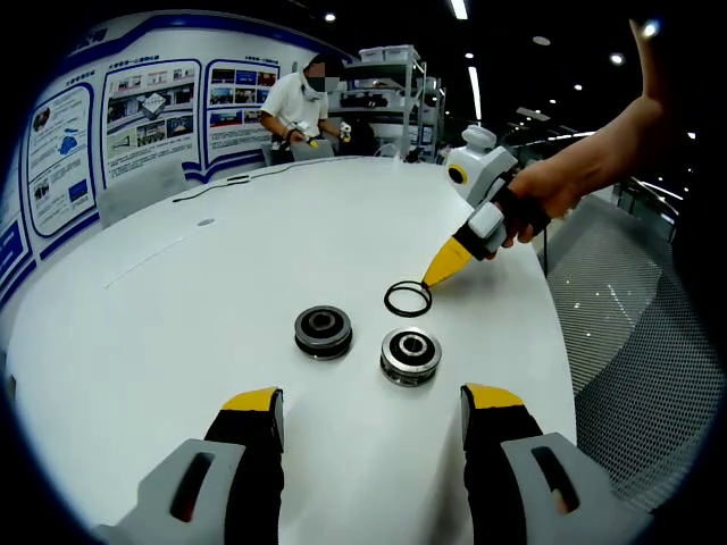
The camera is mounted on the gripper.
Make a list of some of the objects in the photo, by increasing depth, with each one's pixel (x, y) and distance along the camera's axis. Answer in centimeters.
- silver metal bearing: [410, 357], 14.7 cm
- dark grey metal bearing: [322, 332], 16.4 cm
- grey mesh chair: [324, 149], 150.4 cm
- white plastic bin: [428, 115], 277.7 cm
- metal storage rack: [429, 147], 321.0 cm

